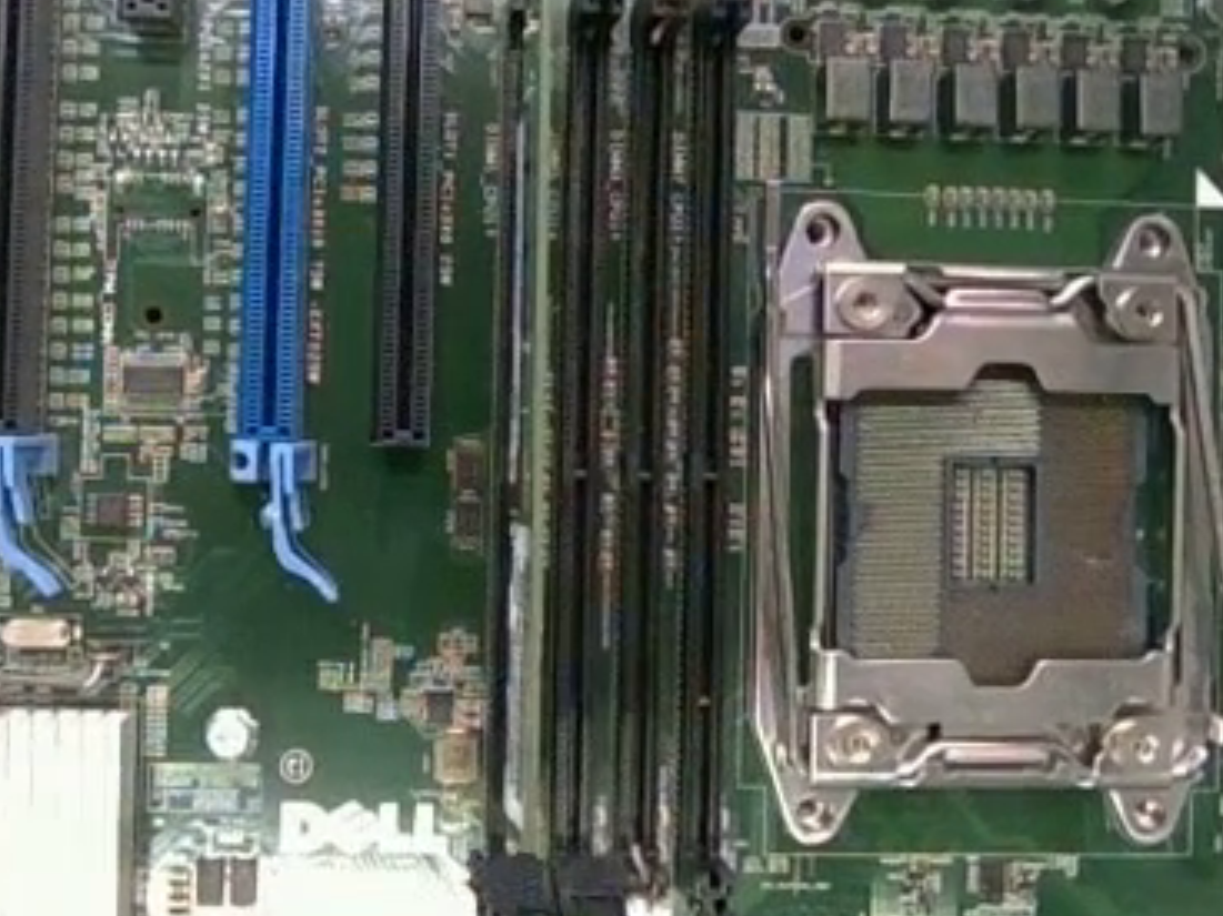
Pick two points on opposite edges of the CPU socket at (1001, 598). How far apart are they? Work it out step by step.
Physical size ≈ 8.4 cm
Edges: (1001, 268), (1001, 787)
Size in the image = 787 - 268 = 519 px
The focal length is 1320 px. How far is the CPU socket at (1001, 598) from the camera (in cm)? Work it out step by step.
Distance from the camera = focal length * physical size / size in the image = 1320 * 8.4 / 519 = 21.4 cm
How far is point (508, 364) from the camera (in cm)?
21.2
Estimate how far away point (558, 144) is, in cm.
21.3
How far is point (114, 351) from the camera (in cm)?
20.9
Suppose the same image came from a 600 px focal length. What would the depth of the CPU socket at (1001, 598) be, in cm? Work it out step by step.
Distance from the camera = focal length * physical size / size in the image = 600 * 8.4 / 519 = 9.7 cm
